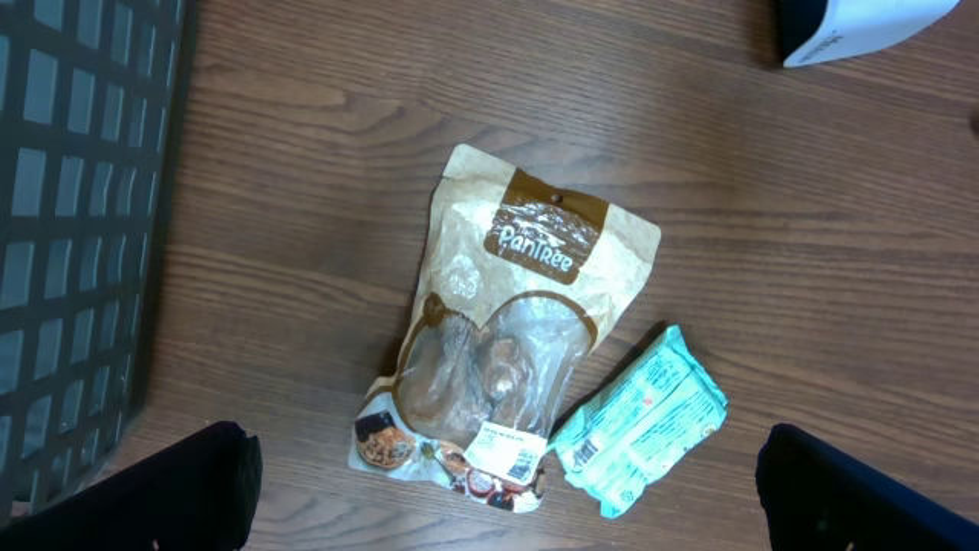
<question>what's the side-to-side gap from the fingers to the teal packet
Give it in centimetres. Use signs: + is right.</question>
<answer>11.0</answer>
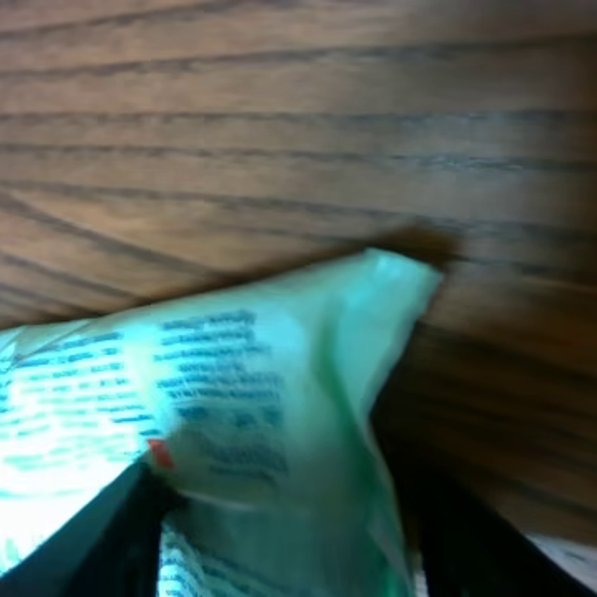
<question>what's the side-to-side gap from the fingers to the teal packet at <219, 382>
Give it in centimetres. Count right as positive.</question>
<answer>-1.3</answer>
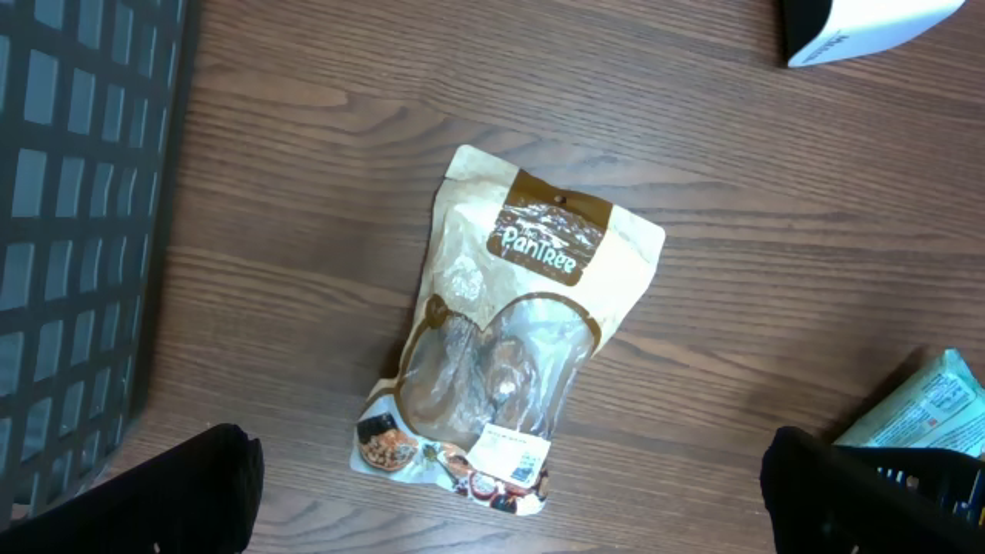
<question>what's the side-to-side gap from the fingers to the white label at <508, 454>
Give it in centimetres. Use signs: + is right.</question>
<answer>1.0</answer>
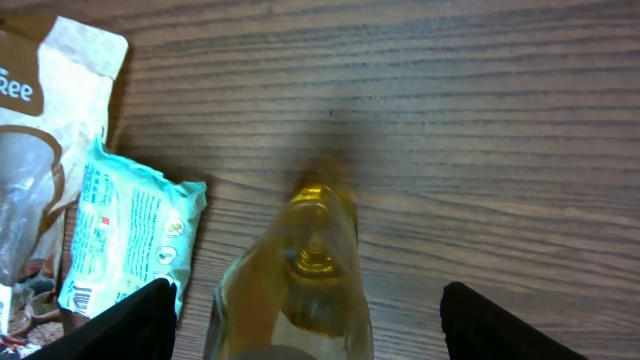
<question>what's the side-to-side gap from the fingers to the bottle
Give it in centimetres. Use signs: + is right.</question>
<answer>-0.5</answer>
